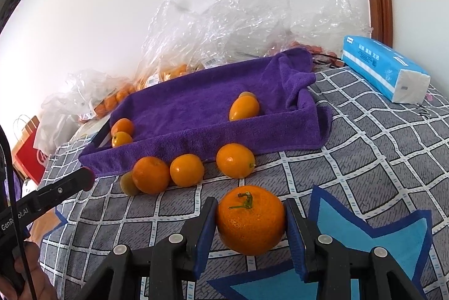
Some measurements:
1. Suppose you tipped the photo onto its side so its top edge faced right. Which of the tangerine at (249,214) or the blue tissue pack would sit nearer the left edge?
[A] the tangerine
[B] the blue tissue pack
[A] the tangerine
2. If motion from the tangerine at (249,214)'s position to the blue tissue pack's position continued one more equal step, would it end up to the right or left of the blue tissue pack?
[A] left
[B] right
[B] right
3. Turn the picture a quarter turn clockwise: would the tangerine at (249,214) be above or below the blue tissue pack?
[A] above
[B] below
[A] above
